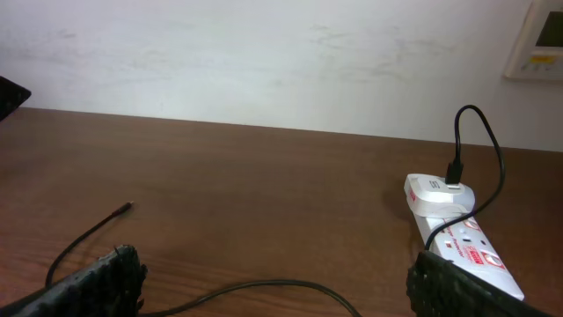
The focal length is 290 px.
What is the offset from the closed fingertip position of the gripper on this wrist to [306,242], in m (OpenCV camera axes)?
(0.033, 0.065, 0.241)

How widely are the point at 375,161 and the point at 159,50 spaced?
48.4 centimetres

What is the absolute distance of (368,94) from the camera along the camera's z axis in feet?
1.88

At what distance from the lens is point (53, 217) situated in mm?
362

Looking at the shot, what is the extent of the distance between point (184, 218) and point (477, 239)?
1.128 ft

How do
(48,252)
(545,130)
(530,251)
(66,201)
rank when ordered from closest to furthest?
(48,252) → (530,251) → (66,201) → (545,130)

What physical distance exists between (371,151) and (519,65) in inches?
11.56

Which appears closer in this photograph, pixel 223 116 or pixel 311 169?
pixel 311 169

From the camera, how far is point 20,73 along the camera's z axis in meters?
0.66

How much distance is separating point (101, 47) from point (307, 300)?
2.100 feet

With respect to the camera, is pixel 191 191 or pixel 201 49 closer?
pixel 191 191

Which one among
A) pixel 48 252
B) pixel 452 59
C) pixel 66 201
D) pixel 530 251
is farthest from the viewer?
pixel 452 59

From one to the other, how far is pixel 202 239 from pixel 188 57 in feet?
1.33

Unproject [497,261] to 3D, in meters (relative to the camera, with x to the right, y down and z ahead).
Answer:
(0.221, 0.106, 0.286)

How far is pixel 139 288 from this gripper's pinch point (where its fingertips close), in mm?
48

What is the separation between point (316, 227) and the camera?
0.36 meters

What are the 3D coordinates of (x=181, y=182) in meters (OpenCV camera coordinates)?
(-0.150, 0.039, 0.438)

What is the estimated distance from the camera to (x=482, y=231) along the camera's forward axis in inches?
14.27

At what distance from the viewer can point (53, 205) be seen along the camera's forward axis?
0.38m

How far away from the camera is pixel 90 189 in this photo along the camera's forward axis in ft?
1.36

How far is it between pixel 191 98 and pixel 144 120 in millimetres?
126

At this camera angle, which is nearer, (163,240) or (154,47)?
(163,240)

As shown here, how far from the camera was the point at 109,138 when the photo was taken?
0.56 metres

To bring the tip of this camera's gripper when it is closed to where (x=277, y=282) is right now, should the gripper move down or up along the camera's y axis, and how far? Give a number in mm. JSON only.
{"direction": "down", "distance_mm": 91}

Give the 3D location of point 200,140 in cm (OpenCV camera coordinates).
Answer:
(-15.7, -3.4, 56.9)

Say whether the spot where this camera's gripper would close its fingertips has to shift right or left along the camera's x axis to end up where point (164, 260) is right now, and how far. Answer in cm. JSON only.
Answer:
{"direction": "left", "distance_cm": 12.4}

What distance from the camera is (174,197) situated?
0.40 m
